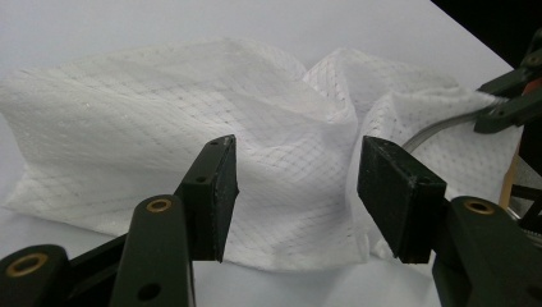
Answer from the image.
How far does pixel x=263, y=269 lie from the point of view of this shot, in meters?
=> 0.168
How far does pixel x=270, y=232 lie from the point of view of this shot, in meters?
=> 0.174
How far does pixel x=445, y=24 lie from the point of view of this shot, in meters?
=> 0.385
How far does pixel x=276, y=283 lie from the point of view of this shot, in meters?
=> 0.169
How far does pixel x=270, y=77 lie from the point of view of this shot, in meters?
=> 0.210
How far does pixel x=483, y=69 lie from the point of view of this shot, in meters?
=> 0.366
